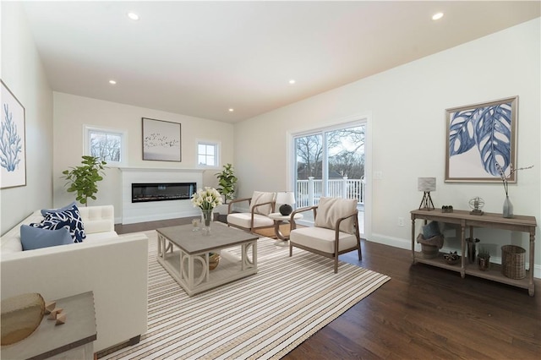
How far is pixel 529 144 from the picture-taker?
98.9 inches

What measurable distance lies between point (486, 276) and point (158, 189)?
6.40 metres

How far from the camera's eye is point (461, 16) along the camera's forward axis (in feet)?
7.93

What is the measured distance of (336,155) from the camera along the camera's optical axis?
4.68 metres

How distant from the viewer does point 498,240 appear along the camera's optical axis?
8.88 ft

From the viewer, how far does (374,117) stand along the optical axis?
3.84 m

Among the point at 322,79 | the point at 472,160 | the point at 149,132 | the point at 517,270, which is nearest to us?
the point at 517,270

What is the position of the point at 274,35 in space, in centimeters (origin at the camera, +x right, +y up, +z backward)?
(5, 175, -272)

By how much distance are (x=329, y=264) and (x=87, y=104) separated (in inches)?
234

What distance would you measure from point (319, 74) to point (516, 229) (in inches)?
125

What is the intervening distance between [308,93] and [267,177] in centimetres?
239

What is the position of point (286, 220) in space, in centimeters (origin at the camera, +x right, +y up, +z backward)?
(26, -64, -363)

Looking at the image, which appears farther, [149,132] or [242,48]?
[149,132]

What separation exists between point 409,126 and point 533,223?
72.1 inches

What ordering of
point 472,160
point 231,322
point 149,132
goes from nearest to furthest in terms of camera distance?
point 231,322, point 472,160, point 149,132

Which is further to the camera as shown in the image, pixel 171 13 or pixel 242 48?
pixel 242 48

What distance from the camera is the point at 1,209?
5.64 ft

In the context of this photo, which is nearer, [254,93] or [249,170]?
[254,93]

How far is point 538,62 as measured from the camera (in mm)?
2461

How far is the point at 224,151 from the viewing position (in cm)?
724

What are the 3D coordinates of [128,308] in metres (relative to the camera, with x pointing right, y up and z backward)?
(-0.91, -0.83, -1.45)

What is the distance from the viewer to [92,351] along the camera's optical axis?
1000 millimetres

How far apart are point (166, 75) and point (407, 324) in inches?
179
